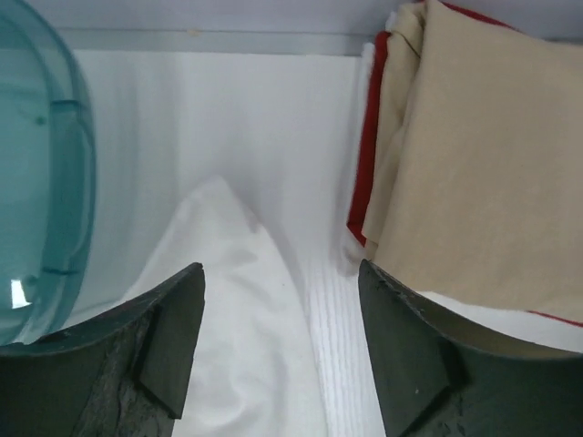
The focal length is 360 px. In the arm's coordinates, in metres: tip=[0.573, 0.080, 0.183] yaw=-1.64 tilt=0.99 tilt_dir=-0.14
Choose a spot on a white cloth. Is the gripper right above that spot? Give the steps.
White cloth: pixel (253, 387)
Going straight down, the gripper lands at: (264, 266)
Offset right in the image: about -0.008 m
Offset up in the image: about -0.101 m
Image right, in the arm's axes = (cos(yaw), sin(yaw)) = (cos(-1.64), sin(-1.64)) = (-0.069, -0.998)
Image up, in the arm's axes = (-sin(yaw), cos(yaw)) = (0.998, -0.069)
Move = offset right * image right + offset up * image up = -0.008 * (-0.069, -0.998) + (-0.101) * (0.998, -0.069) = (-0.100, 0.015) m
Target = tip + move = (0.573, 0.080) + (-0.100, 0.015) = (0.473, 0.095) m
Length of the move = sqrt((-0.100)^2 + 0.015^2) = 0.101 m
Lined up (within 0.02 m)? 0.101 >= 0.02, so no
